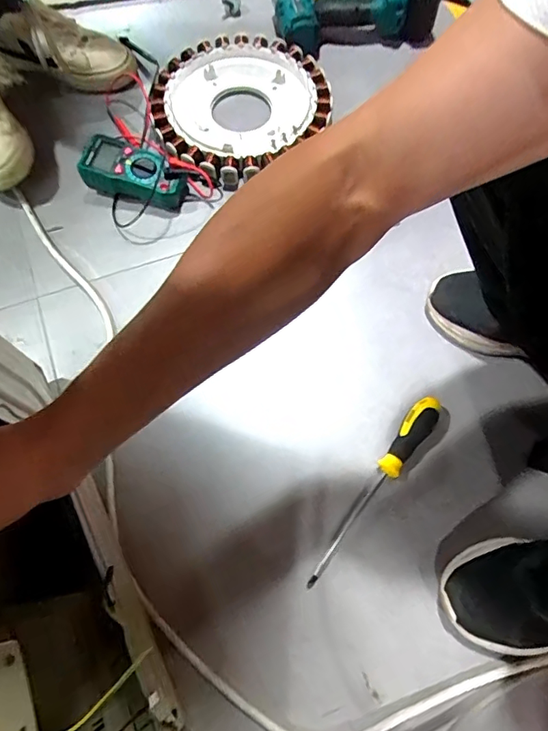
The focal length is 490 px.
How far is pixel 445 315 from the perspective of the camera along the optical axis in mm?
607

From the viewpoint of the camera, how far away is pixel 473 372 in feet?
1.96

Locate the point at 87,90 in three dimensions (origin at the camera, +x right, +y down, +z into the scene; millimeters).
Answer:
(-292, -430, 762)

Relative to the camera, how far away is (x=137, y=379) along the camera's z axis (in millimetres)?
265

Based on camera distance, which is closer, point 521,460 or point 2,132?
point 521,460

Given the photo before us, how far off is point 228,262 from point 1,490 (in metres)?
0.16

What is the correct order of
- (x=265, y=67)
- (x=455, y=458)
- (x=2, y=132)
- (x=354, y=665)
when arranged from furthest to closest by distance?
(x=265, y=67) > (x=2, y=132) > (x=455, y=458) > (x=354, y=665)

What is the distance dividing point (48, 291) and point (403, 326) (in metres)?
0.46

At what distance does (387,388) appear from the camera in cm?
59.6

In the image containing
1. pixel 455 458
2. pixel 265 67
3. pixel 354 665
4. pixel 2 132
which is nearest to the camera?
pixel 354 665

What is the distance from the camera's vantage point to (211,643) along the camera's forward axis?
48.5 cm

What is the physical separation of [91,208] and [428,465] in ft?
1.85

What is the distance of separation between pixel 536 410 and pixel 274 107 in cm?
56.3

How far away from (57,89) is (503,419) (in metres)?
0.79

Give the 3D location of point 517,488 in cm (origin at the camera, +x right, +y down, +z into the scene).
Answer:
(28.0, 14.2, 56.0)

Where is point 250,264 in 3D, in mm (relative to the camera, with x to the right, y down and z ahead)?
(-13, -55, 264)

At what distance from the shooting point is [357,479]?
557 millimetres

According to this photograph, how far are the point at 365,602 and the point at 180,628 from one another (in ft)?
0.63

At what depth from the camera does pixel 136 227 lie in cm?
65.8

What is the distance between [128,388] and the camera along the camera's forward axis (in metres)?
0.26

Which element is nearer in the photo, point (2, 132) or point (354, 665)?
point (354, 665)

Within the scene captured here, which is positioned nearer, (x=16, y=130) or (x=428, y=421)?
(x=428, y=421)

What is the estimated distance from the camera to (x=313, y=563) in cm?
52.3
